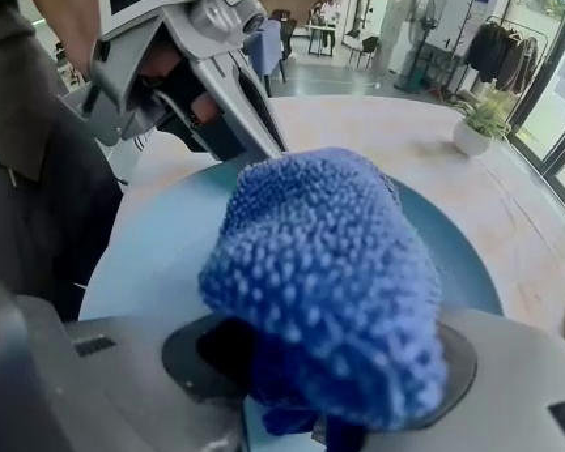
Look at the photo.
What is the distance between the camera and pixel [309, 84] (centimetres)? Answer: 229.8 centimetres
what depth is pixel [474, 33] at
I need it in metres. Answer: 1.052 metres
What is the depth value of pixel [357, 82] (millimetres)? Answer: 2381 millimetres
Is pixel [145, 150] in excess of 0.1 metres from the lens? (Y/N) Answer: Y
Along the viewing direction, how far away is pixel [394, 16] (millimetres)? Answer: 2042 millimetres
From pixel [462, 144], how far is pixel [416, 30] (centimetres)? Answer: 391.5 centimetres
